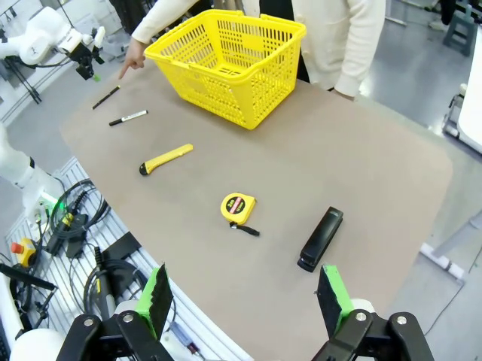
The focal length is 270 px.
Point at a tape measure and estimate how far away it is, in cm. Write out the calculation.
Location: (238, 204)
Opposite edges: (236, 192), (241, 230)
Size in the image = √((241 − 236)² + (230 − 192)²) = 38 px
Actual size ≈ 7.5 cm
Distance from the camera = focal length × actual size / size in the image = 270 × 7.5 / 38 = 53.3 cm
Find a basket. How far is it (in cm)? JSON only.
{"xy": [228, 62], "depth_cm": 79.3}
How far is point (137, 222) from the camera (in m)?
0.581
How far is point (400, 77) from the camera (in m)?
1.915
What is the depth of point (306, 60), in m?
0.755
